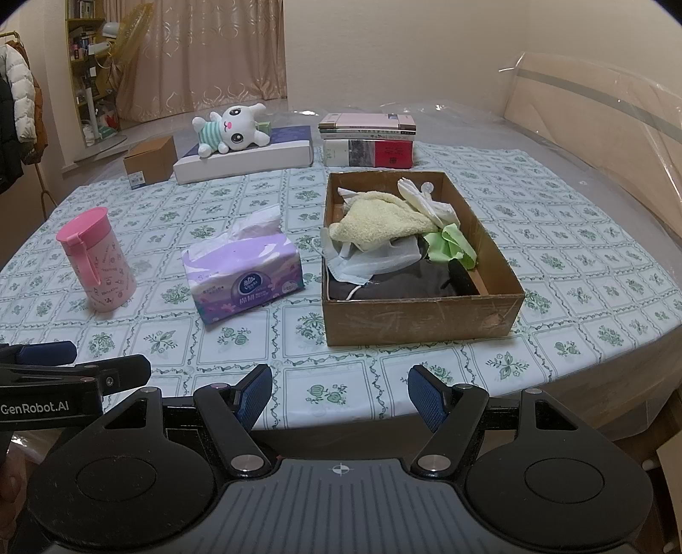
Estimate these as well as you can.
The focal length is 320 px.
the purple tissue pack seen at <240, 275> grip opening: 7.9 centimetres
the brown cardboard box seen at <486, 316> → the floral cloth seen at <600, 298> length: 27.7 centimetres
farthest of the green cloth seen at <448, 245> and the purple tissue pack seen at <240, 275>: The green cloth
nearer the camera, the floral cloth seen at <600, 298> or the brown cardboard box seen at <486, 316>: The brown cardboard box
